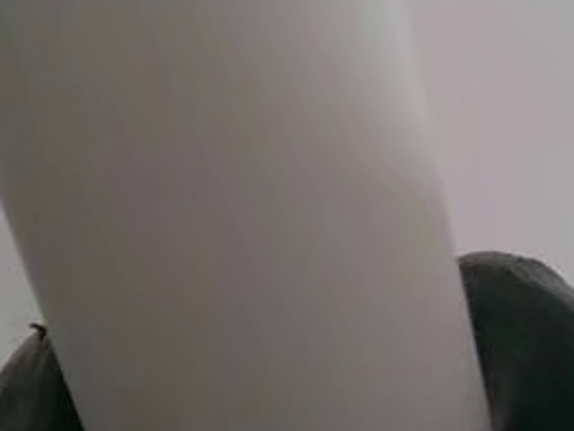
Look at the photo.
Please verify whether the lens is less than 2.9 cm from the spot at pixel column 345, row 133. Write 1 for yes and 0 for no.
0

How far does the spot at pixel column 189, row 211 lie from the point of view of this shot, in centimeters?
6.3 cm

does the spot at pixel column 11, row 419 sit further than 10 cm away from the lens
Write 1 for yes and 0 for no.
0

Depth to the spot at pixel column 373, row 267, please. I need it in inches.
2.6 in

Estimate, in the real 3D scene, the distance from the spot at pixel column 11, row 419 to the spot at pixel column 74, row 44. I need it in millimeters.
30 mm

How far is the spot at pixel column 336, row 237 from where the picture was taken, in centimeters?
6.5 cm

